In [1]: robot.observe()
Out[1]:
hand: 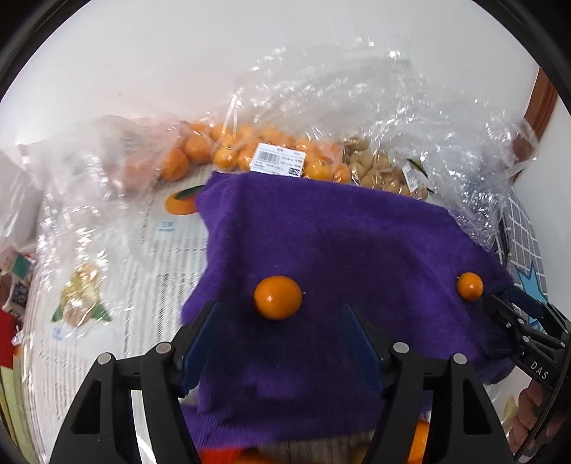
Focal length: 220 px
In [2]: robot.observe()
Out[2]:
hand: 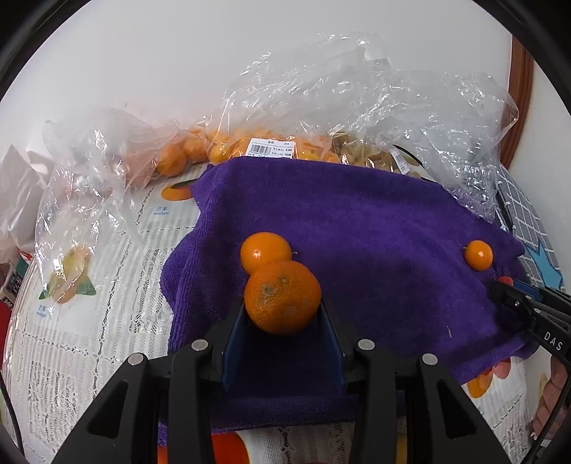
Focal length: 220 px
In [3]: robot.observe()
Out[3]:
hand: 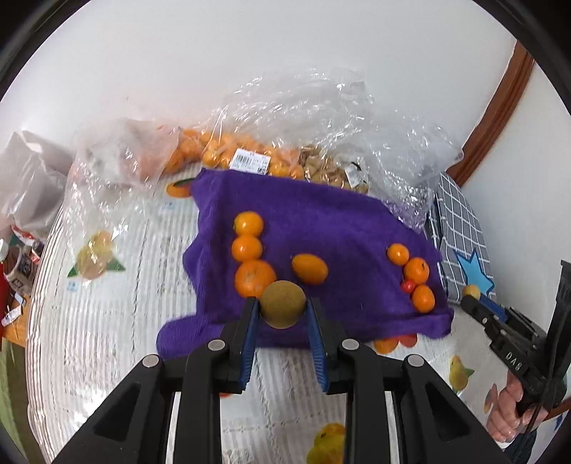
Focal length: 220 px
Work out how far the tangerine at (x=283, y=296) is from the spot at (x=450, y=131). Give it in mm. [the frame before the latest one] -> 306 millimeters
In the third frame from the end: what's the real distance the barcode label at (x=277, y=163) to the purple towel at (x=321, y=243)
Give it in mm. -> 103 millimeters
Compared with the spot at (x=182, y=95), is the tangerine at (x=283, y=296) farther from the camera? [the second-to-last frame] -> nope
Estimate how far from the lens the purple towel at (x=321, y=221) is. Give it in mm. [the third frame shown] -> 313 millimeters
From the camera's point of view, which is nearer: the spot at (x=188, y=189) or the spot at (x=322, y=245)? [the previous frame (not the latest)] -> the spot at (x=322, y=245)
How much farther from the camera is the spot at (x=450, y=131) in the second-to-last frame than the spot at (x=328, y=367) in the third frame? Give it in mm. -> 128 millimeters
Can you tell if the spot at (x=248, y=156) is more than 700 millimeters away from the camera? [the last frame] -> nope
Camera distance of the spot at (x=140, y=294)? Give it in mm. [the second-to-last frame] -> 136 millimeters
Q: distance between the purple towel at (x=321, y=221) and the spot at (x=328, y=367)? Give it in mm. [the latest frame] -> 259 millimeters
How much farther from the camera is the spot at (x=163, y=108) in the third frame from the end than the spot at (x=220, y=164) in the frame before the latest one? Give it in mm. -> 42 millimeters
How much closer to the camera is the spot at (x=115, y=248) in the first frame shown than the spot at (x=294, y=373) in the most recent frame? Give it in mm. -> 28 millimeters
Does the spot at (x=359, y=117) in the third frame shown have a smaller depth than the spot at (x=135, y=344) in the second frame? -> nope
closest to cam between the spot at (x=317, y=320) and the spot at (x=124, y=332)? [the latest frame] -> the spot at (x=317, y=320)
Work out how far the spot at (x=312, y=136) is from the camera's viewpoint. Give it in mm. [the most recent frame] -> 337 millimeters
